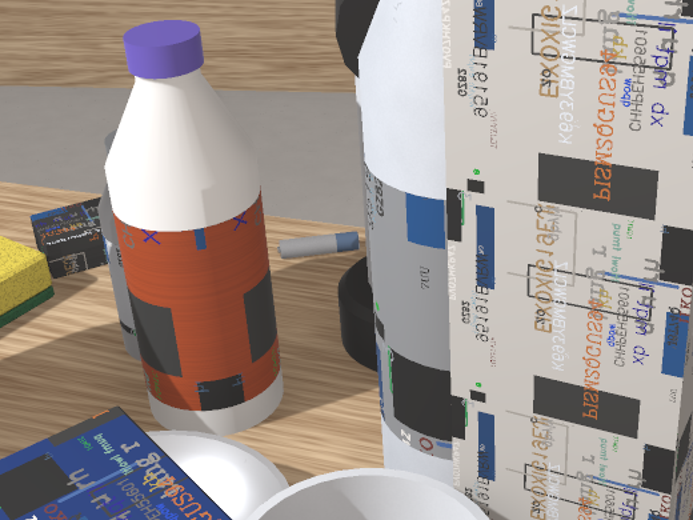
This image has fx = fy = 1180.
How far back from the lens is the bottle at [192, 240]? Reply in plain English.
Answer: In camera coordinates, the bottle at [192, 240] has a depth of 472 mm.
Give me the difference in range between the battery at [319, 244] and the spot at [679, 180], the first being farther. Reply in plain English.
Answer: Taking the spot at [679, 180] as the reference, the battery at [319, 244] is farther away by 405 mm.
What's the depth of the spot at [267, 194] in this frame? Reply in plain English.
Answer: The distance from the camera to the spot at [267, 194] is 2664 mm.
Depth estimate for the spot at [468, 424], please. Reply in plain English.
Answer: The estimated depth of the spot at [468, 424] from the camera is 305 mm.
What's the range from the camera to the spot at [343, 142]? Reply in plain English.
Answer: The distance from the camera to the spot at [343, 142] is 2876 mm.
